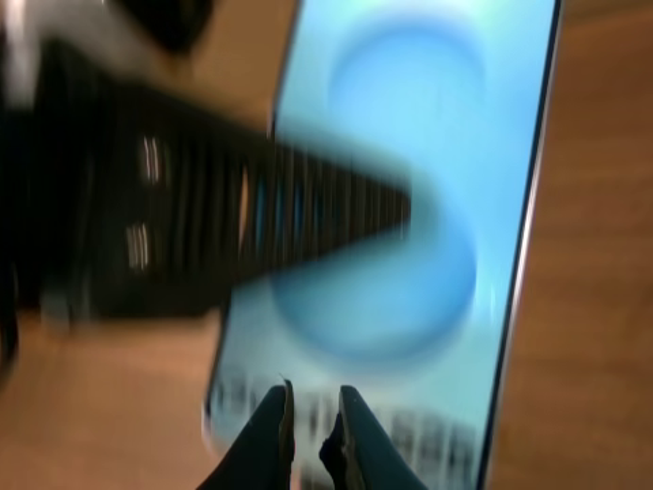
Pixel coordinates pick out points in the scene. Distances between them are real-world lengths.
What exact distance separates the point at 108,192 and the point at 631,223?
363 mm

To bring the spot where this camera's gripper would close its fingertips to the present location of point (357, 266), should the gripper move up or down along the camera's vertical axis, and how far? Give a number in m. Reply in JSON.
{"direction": "up", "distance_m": 0.029}

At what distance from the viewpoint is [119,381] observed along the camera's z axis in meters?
0.508

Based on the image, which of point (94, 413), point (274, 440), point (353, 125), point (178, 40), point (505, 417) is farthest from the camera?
point (94, 413)

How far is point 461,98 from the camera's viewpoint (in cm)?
11.5

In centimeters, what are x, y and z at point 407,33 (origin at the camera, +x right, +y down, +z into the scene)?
(2.2, -5.8, 12.1)

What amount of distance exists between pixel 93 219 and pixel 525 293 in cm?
32.6

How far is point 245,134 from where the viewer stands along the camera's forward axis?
109 mm

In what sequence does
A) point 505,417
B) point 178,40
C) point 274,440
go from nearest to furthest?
point 274,440
point 178,40
point 505,417

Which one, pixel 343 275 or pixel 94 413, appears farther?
pixel 94 413

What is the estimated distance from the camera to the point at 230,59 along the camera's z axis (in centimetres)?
56.6

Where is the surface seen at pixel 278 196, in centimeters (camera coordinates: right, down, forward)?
(-1.2, -1.2, 10.9)

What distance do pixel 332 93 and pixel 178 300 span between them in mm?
70

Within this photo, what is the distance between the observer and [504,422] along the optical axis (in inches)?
12.38

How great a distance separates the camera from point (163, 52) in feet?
0.492

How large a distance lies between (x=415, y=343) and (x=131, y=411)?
18.49 inches

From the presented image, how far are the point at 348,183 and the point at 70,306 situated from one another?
0.232 feet

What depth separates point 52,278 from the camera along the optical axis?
97 mm

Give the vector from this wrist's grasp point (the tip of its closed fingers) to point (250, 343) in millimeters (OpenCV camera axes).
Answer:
(-16, -9, 18)

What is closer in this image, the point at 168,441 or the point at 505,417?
the point at 505,417

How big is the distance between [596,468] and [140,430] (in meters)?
0.413

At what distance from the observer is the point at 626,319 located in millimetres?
309

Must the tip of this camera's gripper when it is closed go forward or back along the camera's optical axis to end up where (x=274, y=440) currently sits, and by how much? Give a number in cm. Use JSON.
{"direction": "back", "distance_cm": 2.7}

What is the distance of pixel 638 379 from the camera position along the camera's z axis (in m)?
0.291

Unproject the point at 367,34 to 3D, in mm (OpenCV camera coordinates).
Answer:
(12, -59, 124)

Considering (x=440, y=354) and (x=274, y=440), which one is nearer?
(x=274, y=440)

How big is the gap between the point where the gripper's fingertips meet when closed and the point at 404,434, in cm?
2.4
